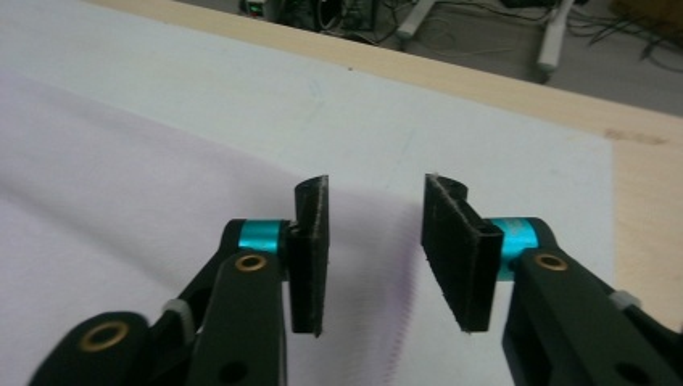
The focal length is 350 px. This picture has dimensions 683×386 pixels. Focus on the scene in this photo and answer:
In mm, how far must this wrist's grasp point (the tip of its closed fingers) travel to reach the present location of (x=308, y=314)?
43

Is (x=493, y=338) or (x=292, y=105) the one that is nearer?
(x=493, y=338)

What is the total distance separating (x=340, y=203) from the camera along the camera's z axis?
0.667 ft

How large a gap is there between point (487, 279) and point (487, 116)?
0.205 meters

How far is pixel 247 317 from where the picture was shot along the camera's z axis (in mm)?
54

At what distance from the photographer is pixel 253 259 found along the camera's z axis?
0.224ft

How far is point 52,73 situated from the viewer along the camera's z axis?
290 millimetres

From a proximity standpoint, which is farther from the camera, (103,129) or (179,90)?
(179,90)

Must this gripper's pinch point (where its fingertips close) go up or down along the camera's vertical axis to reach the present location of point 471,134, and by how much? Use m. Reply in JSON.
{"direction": "up", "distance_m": 0.046}

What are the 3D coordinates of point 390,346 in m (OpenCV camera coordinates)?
(0.022, 0.068, 0.154)

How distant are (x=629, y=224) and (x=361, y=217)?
0.166 metres

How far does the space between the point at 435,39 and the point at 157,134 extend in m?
1.560

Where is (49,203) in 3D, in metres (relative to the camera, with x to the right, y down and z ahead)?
(-0.172, 0.006, 0.204)

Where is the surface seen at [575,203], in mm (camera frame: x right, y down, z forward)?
(137, 6, 202)

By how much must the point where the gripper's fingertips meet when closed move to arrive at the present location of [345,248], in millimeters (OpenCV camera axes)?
(-6, 23, 73)

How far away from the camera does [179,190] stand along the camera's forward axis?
210 mm

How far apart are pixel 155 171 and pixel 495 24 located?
1.812 meters

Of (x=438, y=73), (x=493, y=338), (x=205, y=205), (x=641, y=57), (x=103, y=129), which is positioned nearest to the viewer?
(x=493, y=338)

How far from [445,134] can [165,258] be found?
18.8 centimetres

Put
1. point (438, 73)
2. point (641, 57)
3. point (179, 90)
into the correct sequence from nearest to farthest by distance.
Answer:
point (179, 90)
point (438, 73)
point (641, 57)

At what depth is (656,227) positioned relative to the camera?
0.212 metres

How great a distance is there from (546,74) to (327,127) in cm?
145.2

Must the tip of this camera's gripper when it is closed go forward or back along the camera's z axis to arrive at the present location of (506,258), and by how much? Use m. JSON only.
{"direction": "back", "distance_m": 0.036}

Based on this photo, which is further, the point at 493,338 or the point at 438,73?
the point at 438,73

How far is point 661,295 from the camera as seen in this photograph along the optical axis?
184mm

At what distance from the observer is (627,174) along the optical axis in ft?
0.788

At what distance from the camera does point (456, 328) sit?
15.9 cm
